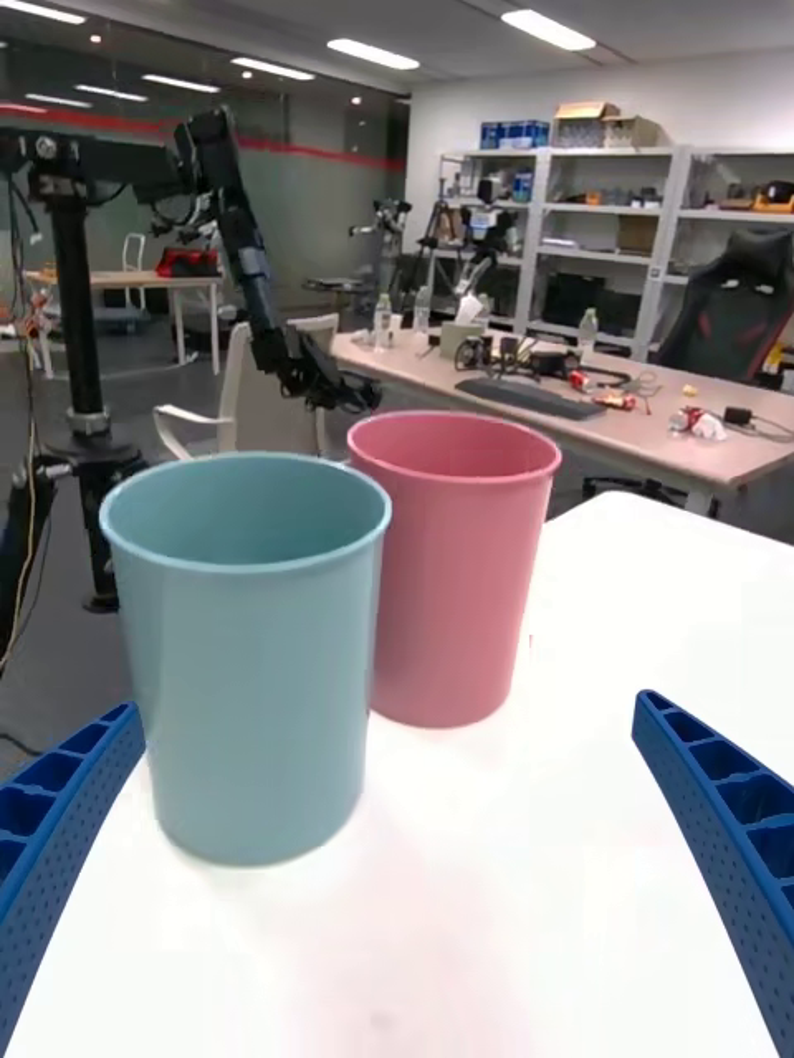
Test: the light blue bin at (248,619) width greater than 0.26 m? no
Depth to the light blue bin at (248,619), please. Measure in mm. 320 mm
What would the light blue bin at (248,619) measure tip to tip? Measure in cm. 26.7 cm
